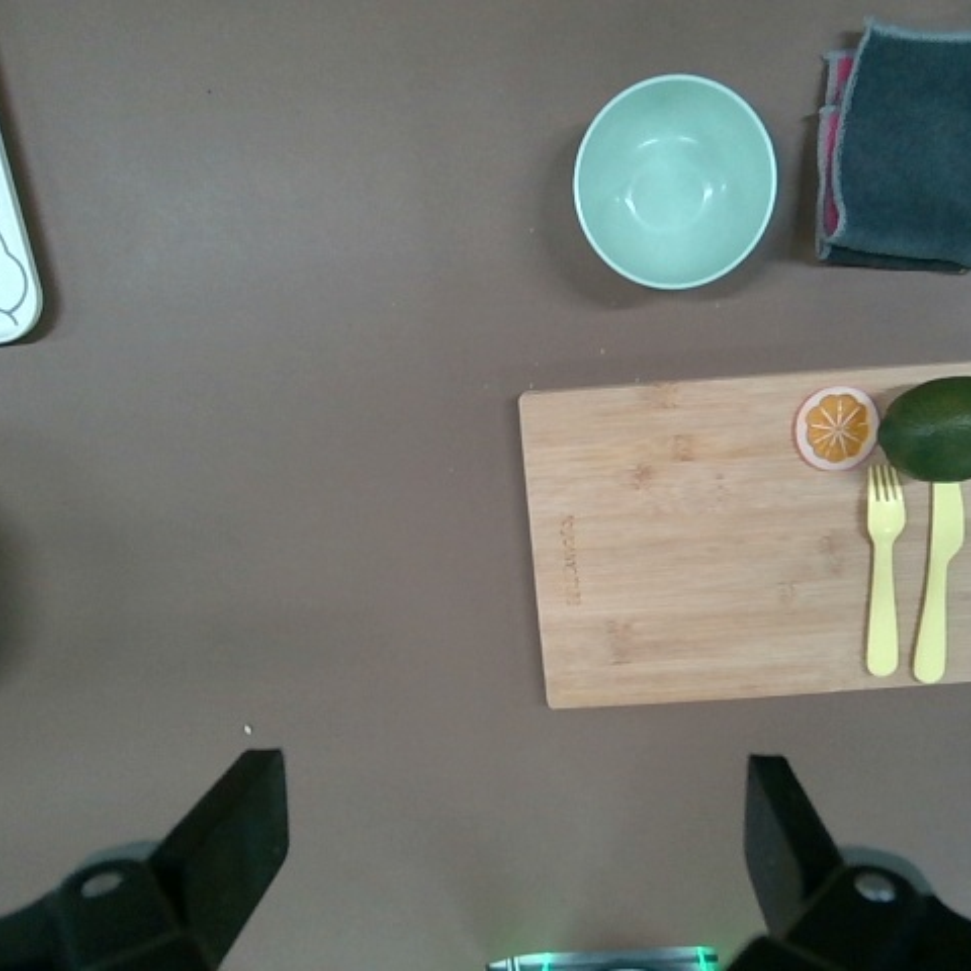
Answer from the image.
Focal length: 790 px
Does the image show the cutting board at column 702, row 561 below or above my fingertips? Above.
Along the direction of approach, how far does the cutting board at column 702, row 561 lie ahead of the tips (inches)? Roughly 15.5 in.
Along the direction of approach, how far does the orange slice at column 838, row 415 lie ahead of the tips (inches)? Roughly 14.7 in.
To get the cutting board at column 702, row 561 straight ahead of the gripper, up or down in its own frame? Down.
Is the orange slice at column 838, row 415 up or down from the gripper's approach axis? Up.
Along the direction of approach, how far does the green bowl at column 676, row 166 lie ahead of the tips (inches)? Roughly 14.1 in.
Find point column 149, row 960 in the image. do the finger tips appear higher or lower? Higher.
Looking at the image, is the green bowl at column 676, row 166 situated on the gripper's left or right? Right.
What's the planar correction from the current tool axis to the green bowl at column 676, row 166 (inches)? Right by 3.1 in; up by 8.8 in.
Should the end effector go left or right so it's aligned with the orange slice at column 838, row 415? Right.
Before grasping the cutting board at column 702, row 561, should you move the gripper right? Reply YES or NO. YES.
